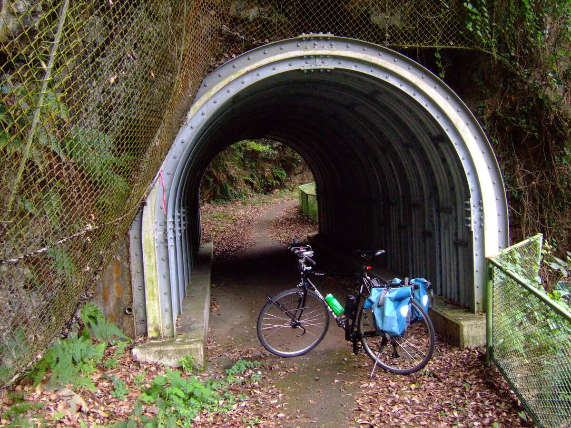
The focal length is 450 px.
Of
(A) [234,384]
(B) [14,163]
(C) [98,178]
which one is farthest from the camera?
(A) [234,384]

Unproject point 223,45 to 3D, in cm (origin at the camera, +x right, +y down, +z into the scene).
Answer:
(-77, -212, 565)

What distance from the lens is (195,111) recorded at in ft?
16.2

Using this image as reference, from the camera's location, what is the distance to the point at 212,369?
16.9 ft

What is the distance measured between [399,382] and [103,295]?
326 centimetres

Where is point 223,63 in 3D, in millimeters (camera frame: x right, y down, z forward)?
(-718, -1742, 5199)

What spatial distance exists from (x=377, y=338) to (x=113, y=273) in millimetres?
3457

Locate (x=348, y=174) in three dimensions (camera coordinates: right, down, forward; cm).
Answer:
(143, -89, 1020)

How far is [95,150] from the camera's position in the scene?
3.13 meters

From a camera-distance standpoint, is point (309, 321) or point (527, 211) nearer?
point (309, 321)

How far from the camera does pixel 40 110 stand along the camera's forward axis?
92.3 inches

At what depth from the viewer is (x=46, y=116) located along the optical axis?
7.99ft

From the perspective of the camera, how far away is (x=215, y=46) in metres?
5.46

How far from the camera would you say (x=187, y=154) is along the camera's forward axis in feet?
17.7

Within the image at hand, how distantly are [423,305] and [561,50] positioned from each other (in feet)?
16.1

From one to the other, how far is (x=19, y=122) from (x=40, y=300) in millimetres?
1140

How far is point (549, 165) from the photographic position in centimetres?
709

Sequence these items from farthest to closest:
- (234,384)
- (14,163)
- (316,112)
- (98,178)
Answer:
(316,112) > (234,384) > (98,178) > (14,163)

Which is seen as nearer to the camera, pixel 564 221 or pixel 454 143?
pixel 454 143

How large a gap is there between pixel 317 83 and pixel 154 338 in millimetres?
4269

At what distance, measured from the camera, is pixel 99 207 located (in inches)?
130

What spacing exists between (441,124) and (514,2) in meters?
2.46

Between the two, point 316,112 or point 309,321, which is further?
point 316,112
